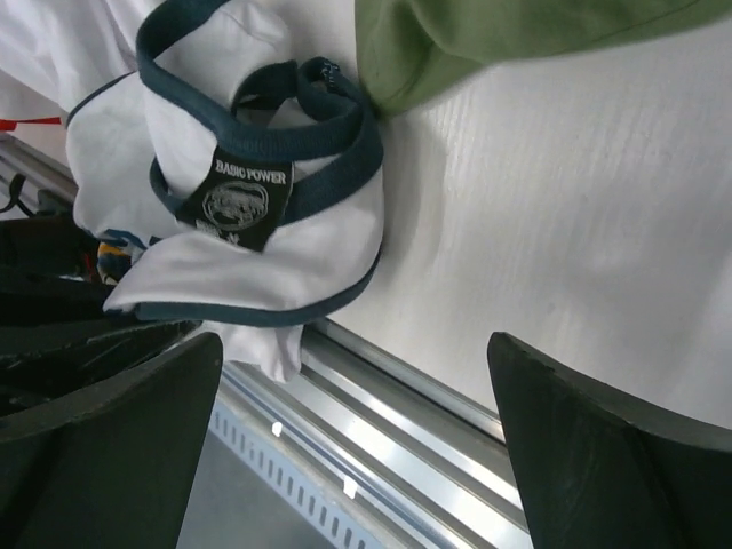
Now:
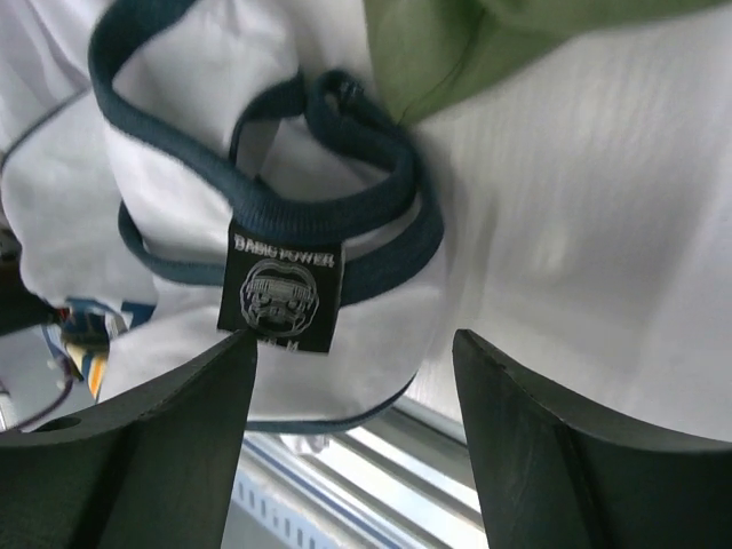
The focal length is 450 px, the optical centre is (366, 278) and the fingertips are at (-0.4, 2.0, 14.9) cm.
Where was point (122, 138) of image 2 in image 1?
[155, 97]
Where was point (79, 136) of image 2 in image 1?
[129, 102]
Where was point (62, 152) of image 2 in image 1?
[115, 113]
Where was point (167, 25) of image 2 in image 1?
[199, 22]
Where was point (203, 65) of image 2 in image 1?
[221, 51]
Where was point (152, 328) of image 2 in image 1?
[157, 246]
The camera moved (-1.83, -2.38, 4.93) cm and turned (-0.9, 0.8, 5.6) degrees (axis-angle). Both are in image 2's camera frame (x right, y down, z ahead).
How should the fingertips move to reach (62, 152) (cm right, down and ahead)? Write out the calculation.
Same point in image 1: (115, 113)
Lens distortion: small
With the camera's turn undone = (115, 113) rotated by (0.9, -0.8, -5.6) degrees = (90, 130)
Shift in x = 90 − 62 = 28 px
Pixels from centre = 90 − 366 = -276 px
Depth = (focal length × move right − pixels from centre × move ahead) ÷ shift = (450 × (-1.83) − (-276) × 4.93) ÷ 28 = (-823.5 − (-1360.68)) ÷ 28 = 537.18 ÷ 28 = 19.2 cm
Right of the camera ≈ -13.2 cm
Down from the camera ≈ -5.4 cm
Offset = (right, down, depth) − fingertips = (-13.2, -5.4, 19.2) − (-0.4, 2.0, 14.9) = (-12.8, -7.4, 4.3) cm
Would closing now pinch that exact spot? no
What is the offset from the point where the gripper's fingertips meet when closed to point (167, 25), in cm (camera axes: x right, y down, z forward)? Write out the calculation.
Same point in image 1: (199, 22)
Lens distortion: small, but the shift is too small to rely on once the turn is undone
Depth ≈ 15.3 cm
Right of the camera ≈ -6.9 cm
Down from the camera ≈ -8.7 cm
Offset = (right, down, depth) − fingertips = (-6.9, -8.7, 15.3) − (-0.4, 2.0, 14.9) = (-6.5, -10.7, 0.4) cm
Would closing now pinch that exact spot? no
